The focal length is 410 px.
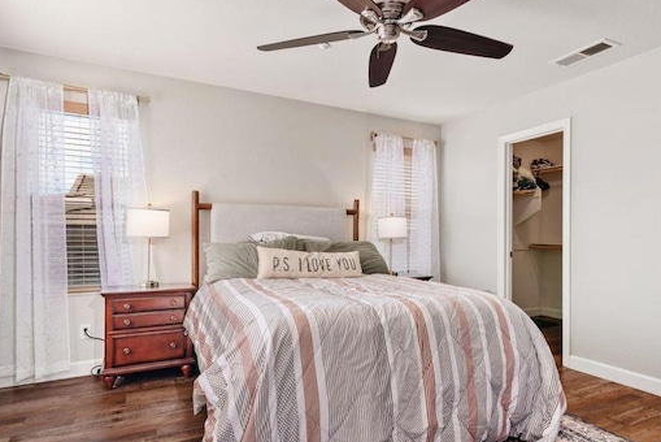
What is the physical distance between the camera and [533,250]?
5.60 m

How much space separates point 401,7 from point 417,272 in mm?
3238

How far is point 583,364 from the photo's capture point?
3.40 meters

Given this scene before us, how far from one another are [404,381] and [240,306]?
0.91 metres

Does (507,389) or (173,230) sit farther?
(173,230)

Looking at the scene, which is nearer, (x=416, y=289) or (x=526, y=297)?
(x=416, y=289)

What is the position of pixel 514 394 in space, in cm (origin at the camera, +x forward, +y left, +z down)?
(204, -94, 89)

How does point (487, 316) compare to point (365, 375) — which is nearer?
point (365, 375)

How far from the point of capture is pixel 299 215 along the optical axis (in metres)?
4.07

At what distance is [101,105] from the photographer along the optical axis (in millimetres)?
3398

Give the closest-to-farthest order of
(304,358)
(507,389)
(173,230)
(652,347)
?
(304,358), (507,389), (652,347), (173,230)

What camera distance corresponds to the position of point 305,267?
3.23 m

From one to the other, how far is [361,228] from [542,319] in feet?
9.50

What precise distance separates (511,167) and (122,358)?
13.2 ft

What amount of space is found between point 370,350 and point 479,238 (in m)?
3.19

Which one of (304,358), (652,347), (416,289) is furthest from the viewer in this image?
(652,347)

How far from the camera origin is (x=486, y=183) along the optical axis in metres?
4.50

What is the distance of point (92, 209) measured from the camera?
3.39 metres

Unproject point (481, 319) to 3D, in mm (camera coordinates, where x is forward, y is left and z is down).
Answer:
(2062, -777, 505)

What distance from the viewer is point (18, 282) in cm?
307

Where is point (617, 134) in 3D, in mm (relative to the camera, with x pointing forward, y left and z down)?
(3224, -2306, -692)

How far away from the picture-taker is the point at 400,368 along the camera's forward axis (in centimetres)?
180

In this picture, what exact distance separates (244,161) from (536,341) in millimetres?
2964
